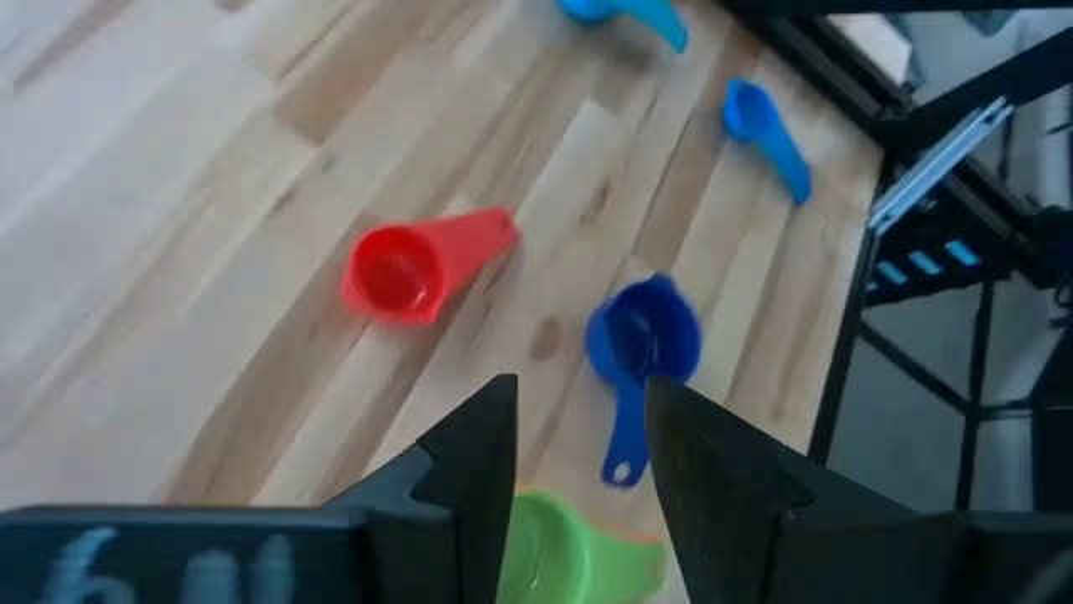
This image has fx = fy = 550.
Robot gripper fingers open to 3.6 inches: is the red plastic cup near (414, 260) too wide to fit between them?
no
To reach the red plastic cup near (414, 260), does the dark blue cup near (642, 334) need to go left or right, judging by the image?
left
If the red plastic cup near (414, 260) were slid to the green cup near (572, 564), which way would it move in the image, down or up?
down
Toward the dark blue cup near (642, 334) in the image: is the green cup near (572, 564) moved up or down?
up
